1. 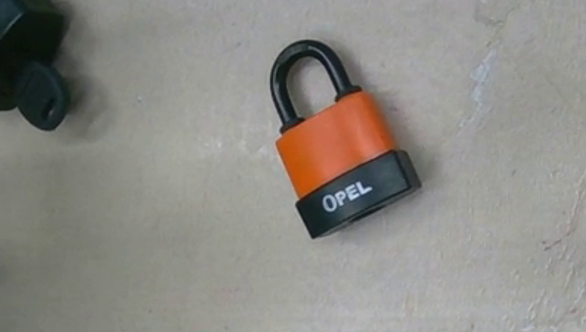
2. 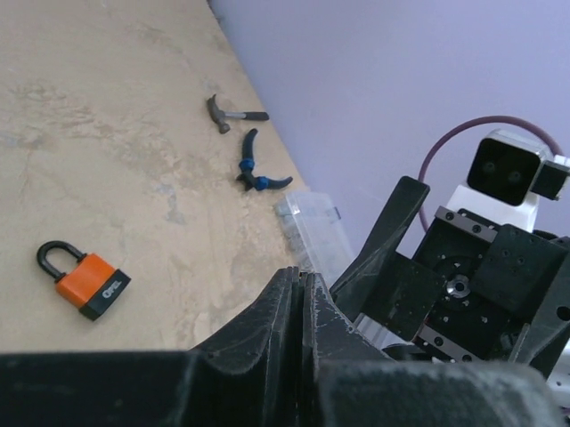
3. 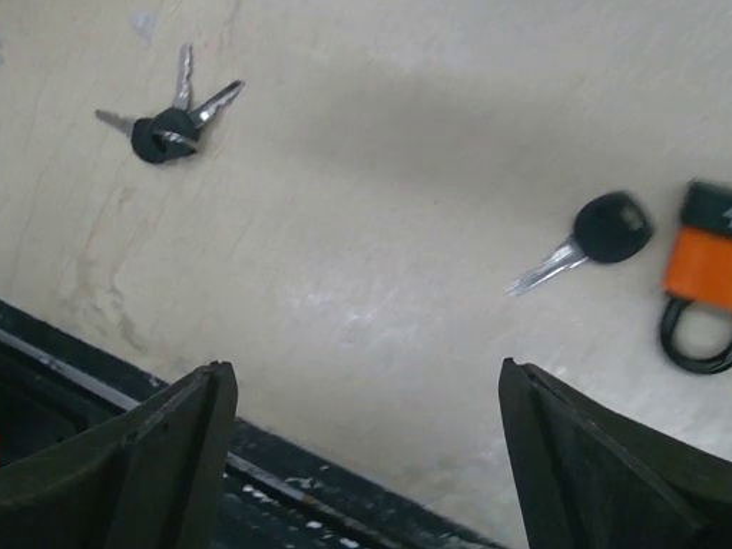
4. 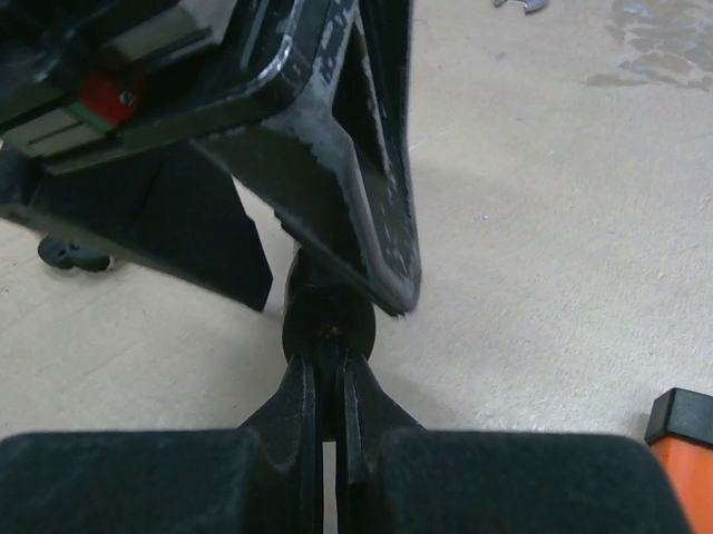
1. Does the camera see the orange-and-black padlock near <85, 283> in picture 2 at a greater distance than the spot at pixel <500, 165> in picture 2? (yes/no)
yes
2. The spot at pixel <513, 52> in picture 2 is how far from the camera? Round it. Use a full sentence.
Seen from the camera, the spot at pixel <513, 52> in picture 2 lies at a depth of 59 cm.
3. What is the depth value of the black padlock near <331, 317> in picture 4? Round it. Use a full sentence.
The distance between the lens and the black padlock near <331, 317> in picture 4 is 14 cm.
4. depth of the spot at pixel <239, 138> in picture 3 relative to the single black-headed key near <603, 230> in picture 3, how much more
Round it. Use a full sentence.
The additional distance from the camera to the spot at pixel <239, 138> in picture 3, beyond the single black-headed key near <603, 230> in picture 3, is 6 cm.
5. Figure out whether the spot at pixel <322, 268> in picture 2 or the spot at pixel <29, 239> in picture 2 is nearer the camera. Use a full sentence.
Of the spot at pixel <29, 239> in picture 2 and the spot at pixel <322, 268> in picture 2, the lower depth value goes to the spot at pixel <29, 239> in picture 2.
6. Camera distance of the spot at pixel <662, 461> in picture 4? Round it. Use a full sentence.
The photo places the spot at pixel <662, 461> in picture 4 at a depth of 14 cm.
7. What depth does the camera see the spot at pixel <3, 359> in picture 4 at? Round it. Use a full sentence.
The spot at pixel <3, 359> in picture 4 has a depth from the camera of 19 cm.
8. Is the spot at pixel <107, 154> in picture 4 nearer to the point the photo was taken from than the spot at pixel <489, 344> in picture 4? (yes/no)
yes
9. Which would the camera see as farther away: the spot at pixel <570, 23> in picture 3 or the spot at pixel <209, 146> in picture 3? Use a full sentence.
Depth comparison of the spot at pixel <570, 23> in picture 3 and the spot at pixel <209, 146> in picture 3: the farther is the spot at pixel <209, 146> in picture 3.
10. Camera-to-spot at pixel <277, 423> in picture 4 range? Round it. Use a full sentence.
Measured from the camera, the spot at pixel <277, 423> in picture 4 is 9 cm away.
